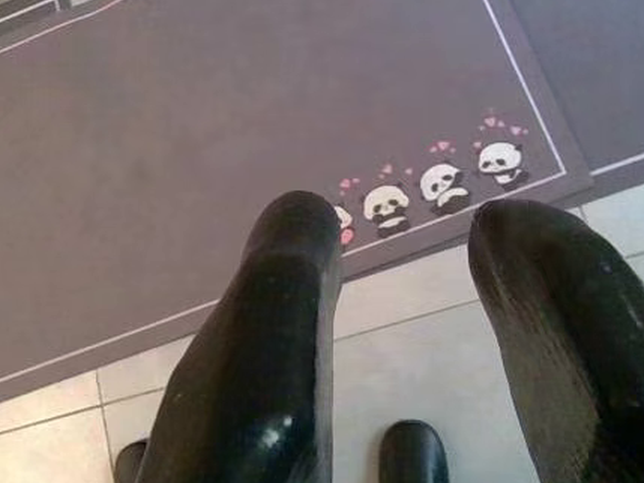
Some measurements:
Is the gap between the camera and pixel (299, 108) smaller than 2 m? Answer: yes
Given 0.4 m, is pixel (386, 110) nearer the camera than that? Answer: no
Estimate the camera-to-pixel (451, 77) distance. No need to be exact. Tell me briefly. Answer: Depth: 0.65 m.
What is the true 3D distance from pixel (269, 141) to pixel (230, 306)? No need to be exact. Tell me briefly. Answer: Roughly 0.63 m in a straight line.
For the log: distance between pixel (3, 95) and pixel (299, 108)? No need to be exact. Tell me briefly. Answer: That's roughly 0.39 m.
